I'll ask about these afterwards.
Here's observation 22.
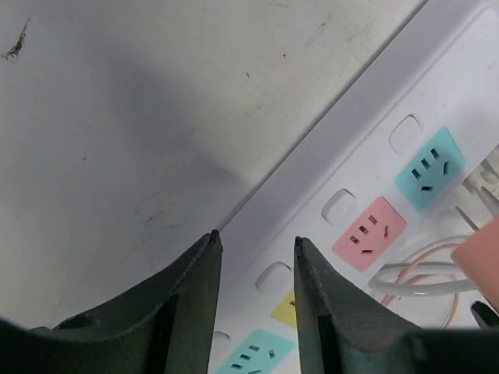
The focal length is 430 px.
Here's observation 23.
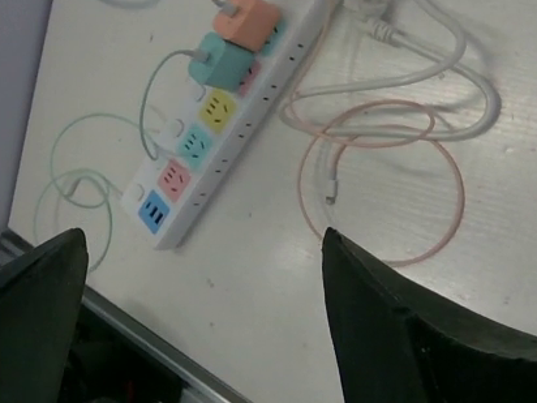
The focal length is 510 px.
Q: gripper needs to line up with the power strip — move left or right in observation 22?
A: Right
